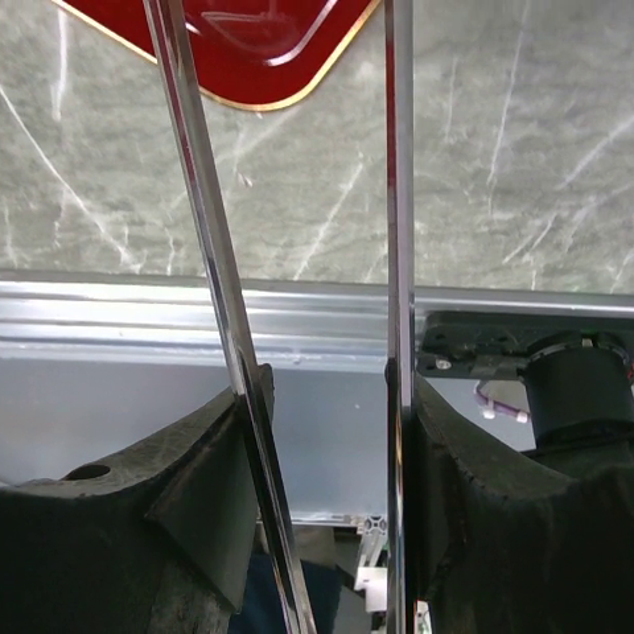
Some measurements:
The gap between the jaw tips and the small red tray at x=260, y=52 is about 12.6 centimeters.
